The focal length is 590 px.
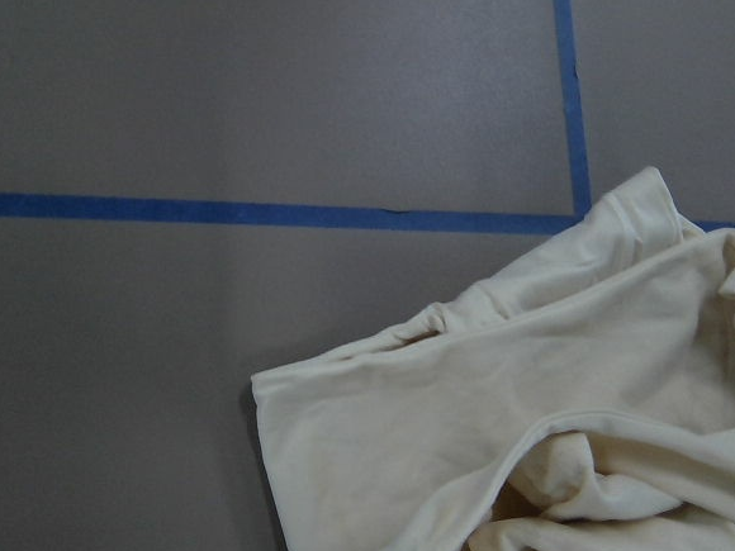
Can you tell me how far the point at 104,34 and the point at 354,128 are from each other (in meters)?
0.119

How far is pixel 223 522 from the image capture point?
236mm

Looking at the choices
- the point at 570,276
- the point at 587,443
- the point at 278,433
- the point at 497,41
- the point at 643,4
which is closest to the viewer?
the point at 587,443

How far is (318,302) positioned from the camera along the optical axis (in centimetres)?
26.1

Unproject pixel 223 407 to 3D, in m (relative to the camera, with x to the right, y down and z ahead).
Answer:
(-0.060, 0.055, 0.245)

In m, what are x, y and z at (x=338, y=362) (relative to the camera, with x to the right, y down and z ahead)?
(-0.012, 0.036, 0.245)

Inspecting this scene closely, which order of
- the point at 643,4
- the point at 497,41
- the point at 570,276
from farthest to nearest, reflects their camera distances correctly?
the point at 643,4 > the point at 497,41 > the point at 570,276

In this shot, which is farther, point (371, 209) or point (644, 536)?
point (371, 209)

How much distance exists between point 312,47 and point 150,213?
11.0 cm

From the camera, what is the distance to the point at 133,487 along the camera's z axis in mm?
233

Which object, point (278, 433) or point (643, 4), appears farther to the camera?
point (643, 4)

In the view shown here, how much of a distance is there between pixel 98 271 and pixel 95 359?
36 mm

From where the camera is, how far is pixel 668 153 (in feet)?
1.015

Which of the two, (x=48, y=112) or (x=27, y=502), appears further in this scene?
(x=48, y=112)

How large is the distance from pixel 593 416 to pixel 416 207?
12.0 cm

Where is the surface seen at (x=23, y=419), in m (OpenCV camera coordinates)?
(-0.136, 0.057, 0.230)

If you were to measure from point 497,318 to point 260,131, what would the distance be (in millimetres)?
136

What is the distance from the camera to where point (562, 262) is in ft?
0.886

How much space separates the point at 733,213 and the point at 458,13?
176 millimetres

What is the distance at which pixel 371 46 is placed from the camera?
288 mm

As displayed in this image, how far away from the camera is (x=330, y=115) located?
10.94 inches

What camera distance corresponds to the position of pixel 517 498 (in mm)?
230

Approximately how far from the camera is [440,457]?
250 mm
